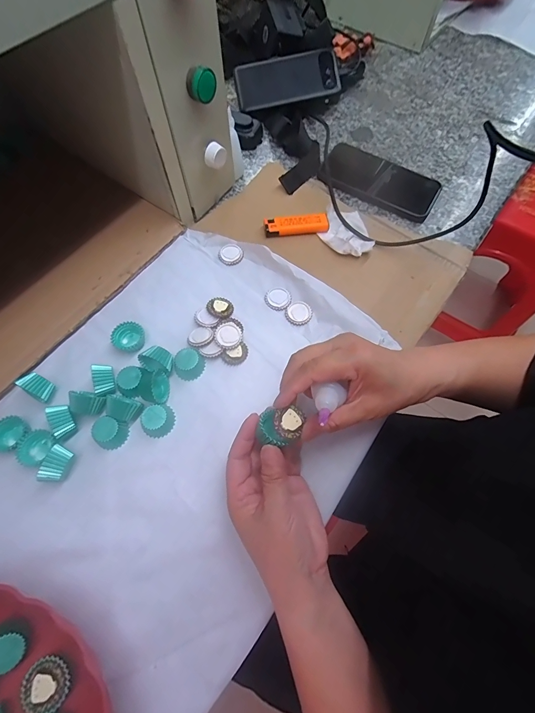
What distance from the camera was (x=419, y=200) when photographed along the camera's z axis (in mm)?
452

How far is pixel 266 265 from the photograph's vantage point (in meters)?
0.389

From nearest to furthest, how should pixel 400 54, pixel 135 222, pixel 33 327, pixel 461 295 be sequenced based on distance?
pixel 33 327, pixel 135 222, pixel 400 54, pixel 461 295

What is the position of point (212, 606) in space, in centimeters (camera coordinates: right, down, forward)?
(-4.5, 20.5, 27.0)

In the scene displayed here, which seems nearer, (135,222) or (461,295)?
(135,222)

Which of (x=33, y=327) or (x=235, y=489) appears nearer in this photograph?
(x=235, y=489)

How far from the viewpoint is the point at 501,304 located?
4.108ft

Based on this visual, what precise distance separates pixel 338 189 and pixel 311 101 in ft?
0.529

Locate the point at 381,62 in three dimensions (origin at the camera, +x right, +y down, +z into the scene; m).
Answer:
(0.205, -0.530, 0.595)

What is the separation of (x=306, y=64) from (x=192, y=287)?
0.405 metres

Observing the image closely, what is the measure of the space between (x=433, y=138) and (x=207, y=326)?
0.472 metres

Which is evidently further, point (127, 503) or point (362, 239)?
point (362, 239)

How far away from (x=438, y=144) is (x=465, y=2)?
417 mm

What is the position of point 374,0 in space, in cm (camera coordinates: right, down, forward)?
(19.8, -65.5, 60.7)

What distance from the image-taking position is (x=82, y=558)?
276mm

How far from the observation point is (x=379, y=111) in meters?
0.535

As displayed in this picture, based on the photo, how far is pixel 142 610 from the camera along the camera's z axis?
26.2cm

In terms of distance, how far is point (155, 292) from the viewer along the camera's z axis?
1.247 ft

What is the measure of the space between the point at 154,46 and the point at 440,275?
1.201ft

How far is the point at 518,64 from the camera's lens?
59.8 cm

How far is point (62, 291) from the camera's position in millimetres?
380

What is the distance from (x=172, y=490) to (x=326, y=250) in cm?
32.0

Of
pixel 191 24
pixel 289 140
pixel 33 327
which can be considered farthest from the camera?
pixel 289 140
